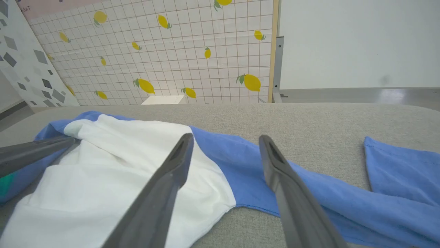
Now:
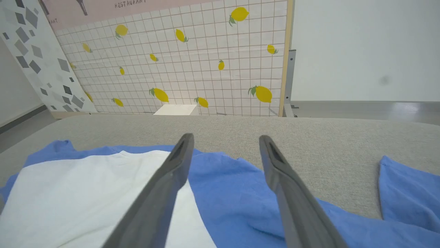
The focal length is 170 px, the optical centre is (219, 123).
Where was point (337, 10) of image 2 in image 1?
out of view
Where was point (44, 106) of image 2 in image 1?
[23, 103]
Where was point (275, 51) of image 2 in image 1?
[263, 37]
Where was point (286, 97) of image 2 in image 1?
[275, 85]
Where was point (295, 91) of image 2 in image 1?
[284, 79]
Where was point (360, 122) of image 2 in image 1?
[347, 105]
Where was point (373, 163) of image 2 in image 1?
[359, 144]
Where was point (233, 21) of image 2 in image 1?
[218, 5]
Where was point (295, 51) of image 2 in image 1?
[283, 37]
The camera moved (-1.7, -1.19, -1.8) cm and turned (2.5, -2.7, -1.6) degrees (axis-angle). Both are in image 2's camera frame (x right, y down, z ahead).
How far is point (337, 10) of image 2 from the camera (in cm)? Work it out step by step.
Match in image 1: out of view, so can't triangulate
Depth by eye ≈ 75.2 cm
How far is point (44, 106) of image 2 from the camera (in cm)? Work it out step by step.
Match in image 1: (23, 103)
Lens distortion: too large to triangulate
Depth by eye ≈ 165.4 cm
